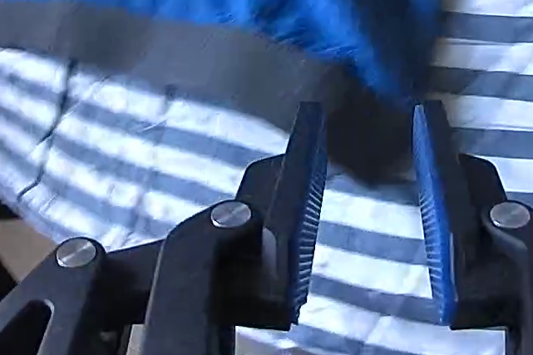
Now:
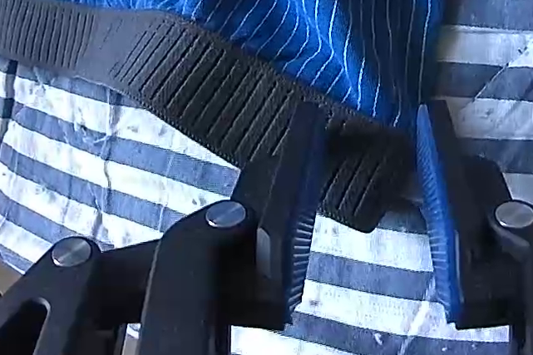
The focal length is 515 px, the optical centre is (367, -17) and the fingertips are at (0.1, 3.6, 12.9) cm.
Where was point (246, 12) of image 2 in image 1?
[283, 21]
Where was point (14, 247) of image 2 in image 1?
[60, 219]
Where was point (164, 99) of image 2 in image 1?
[211, 92]
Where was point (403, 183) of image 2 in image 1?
[400, 162]
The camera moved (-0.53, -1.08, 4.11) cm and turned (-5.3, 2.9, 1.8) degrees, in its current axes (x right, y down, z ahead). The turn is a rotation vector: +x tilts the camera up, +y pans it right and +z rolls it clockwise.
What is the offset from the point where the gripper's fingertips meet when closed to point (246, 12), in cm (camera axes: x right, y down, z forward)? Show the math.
In image 1: (283, 21)
Lens distortion: small
With the camera's turn undone = (283, 21) rotated by (5.3, -2.9, -1.8) degrees = (257, -24)
Shift in y = -24 − 12 = -36 px
Pixels from centre = -24 − (-17) = -7 px
Depth = (focal length × move down − pixels from centre × move ahead) ÷ shift = (515 × (-1.08) − (-7) × 4.11) ÷ (-36) = (-556.2 − (-28.77)) ÷ (-36) = -527.43 ÷ (-36) = 14.7 cm
Right of the camera = (x − centre x) × depth ÷ focal length = (246 − 367) × 14.7 ÷ 515 = -3.5 cm
Down from the camera = (y − centre y) × depth ÷ focal length = (12 − (-17)) × 14.7 ÷ 515 = 0.8 cm
Offset = (right, down, depth) − fingertips = (-3.5, 0.8, 14.7) − (0.1, 3.6, 12.9) = (-3.6, -2.8, 1.8) cm
Between the fingers? no
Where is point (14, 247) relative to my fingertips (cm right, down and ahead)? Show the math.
In image 1: (60, 219)
Lens distortion: too large to triangulate
Depth ≈ 16.0 cm
Right of the camera ≈ -15.2 cm
Down from the camera ≈ 11.3 cm
Offset = (right, down, depth) − fingertips = (-15.2, 11.3, 16.0) − (0.1, 3.6, 12.9) = (-15.3, 7.7, 3.1) cm
Between the fingers? no
